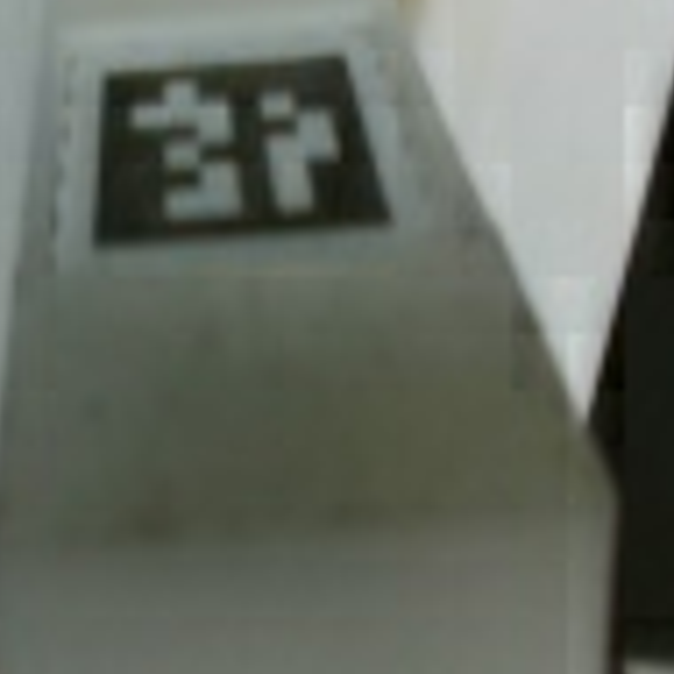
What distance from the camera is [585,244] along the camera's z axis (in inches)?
5.04

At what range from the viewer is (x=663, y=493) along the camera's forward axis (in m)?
0.17

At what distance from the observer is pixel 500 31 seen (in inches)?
4.76

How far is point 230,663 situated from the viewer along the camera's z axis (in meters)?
0.06
